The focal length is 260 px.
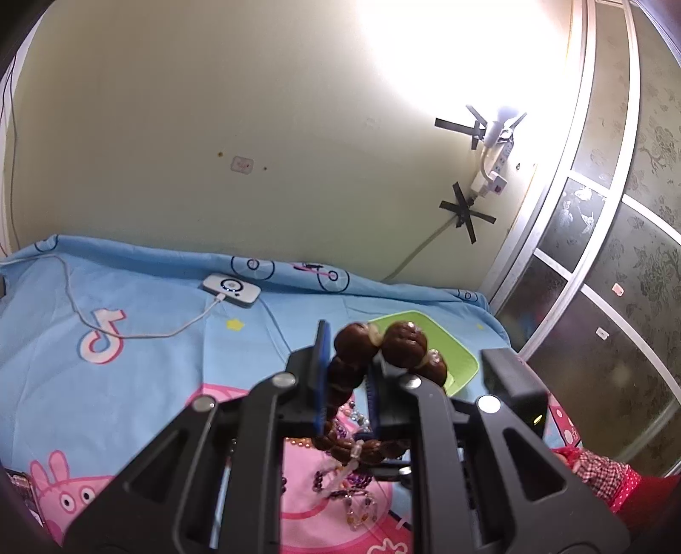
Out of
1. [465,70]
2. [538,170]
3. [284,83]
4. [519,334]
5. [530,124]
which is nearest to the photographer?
[284,83]

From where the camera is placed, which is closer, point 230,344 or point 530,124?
point 230,344

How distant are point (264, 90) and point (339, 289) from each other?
37.9cm

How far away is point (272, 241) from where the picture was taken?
458mm

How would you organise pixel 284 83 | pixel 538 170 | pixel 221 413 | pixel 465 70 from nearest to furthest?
1. pixel 221 413
2. pixel 284 83
3. pixel 465 70
4. pixel 538 170

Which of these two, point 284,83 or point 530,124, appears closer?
point 284,83

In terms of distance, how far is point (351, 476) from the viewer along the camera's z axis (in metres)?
0.22

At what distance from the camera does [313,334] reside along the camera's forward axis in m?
0.41

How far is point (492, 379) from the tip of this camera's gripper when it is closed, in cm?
12.7

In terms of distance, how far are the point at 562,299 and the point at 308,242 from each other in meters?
0.67

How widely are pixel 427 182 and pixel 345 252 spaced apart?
22.4 centimetres

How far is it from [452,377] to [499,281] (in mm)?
481

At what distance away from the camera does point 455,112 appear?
43.2 cm

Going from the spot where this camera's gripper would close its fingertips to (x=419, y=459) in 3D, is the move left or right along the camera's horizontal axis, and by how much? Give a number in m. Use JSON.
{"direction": "right", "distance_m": 0.019}

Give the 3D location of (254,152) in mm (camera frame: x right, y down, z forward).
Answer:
(-139, -181, 362)

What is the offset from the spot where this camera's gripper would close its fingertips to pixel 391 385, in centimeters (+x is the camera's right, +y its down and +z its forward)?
(1.6, 0.3, -5.2)

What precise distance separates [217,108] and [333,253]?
0.34 metres

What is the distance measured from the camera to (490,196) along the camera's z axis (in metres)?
0.59

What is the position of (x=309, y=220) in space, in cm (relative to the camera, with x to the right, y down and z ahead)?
(-6.2, -8.8, 46.2)

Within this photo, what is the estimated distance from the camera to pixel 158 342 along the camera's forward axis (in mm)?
272

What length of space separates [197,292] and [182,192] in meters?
0.16

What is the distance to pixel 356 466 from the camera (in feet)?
0.55

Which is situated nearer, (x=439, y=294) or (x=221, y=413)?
(x=221, y=413)

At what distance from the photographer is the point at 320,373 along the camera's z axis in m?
0.08

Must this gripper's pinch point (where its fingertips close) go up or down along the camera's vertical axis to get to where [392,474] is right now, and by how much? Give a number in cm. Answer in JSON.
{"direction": "down", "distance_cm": 12.3}

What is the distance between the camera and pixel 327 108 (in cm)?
36.0

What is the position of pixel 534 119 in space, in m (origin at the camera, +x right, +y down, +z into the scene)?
(0.544, -0.428, 0.507)
